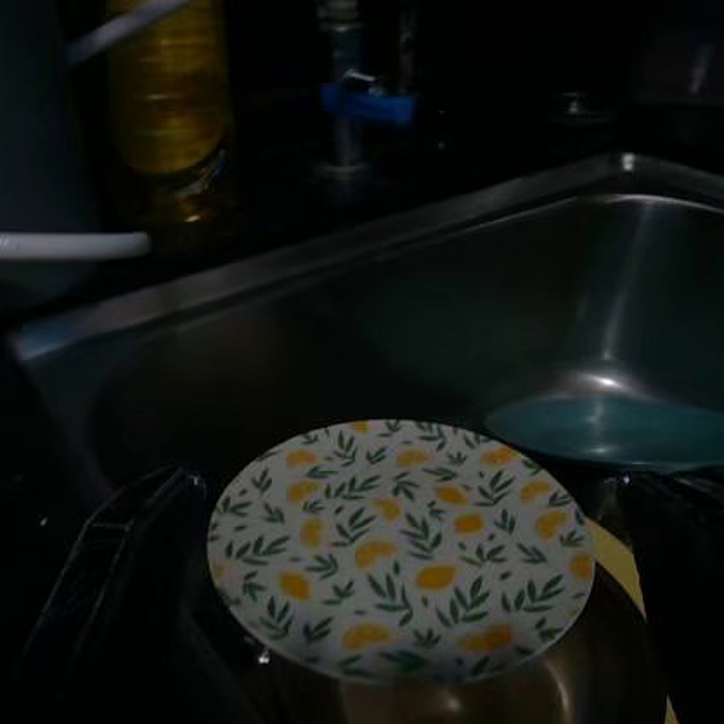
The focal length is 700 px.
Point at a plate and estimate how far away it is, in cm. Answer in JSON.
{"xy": [383, 553], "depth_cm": 34.4}
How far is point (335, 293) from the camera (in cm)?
47.2
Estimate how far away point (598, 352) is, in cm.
62.7
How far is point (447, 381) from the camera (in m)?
0.566
